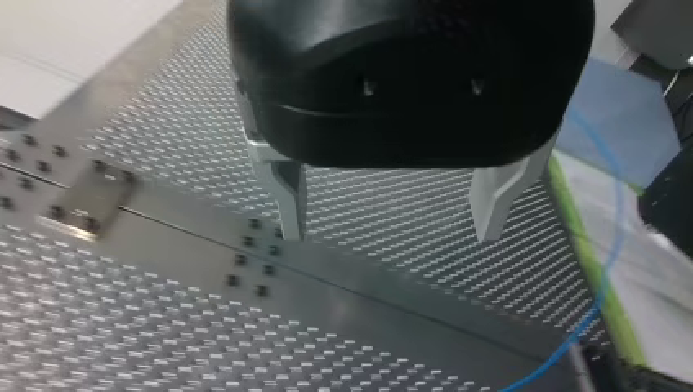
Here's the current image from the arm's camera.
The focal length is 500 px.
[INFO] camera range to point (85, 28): 29 in
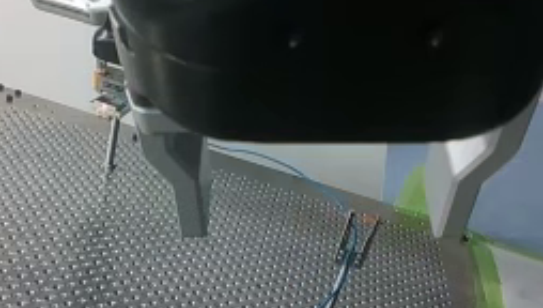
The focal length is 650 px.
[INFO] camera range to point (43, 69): 62 in
